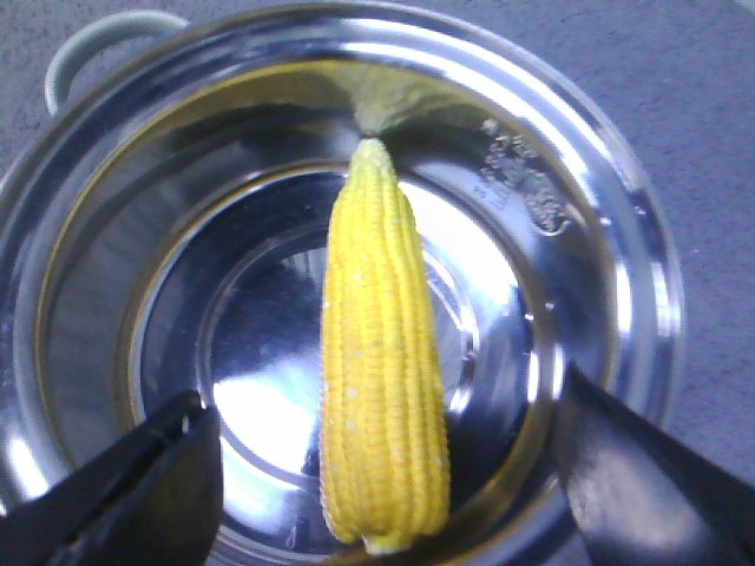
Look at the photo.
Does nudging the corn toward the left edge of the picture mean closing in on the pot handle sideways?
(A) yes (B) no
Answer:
(A) yes
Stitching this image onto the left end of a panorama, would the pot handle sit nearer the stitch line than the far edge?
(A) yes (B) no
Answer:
(B) no
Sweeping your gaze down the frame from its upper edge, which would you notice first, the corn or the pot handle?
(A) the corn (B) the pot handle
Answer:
(B) the pot handle
